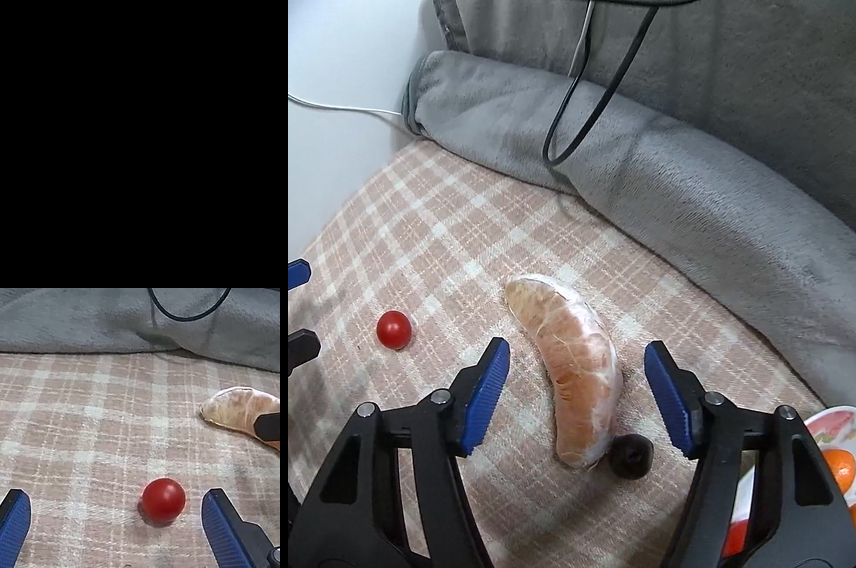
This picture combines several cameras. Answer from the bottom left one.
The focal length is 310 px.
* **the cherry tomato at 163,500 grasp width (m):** 0.026
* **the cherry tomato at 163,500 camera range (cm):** 16.7
